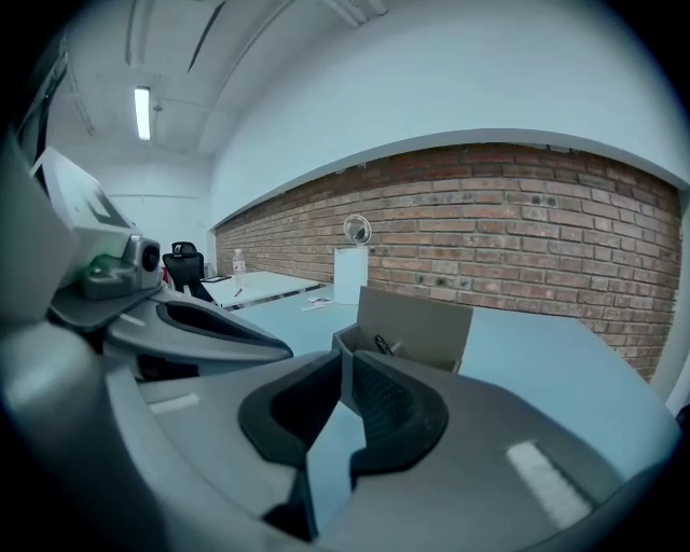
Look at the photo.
Question: Is the surface at <215, 294> out past 300 millimeters from the camera? Yes or no?
Answer: Yes

Question: So how far is the surface at <390, 173> from the surface at <471, 224>? [millimeters] Number only.
Answer: 424

Question: how far away is the surface at <306, 206> from the camera in this shot
[millimeters] Number only.
Answer: 1027

